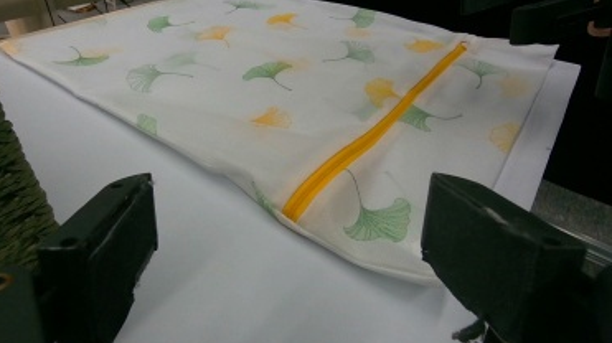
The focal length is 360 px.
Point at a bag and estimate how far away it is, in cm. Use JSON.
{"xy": [284, 76], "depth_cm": 38.3}
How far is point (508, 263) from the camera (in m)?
0.064
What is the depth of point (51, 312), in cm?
6.1
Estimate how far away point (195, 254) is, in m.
0.202
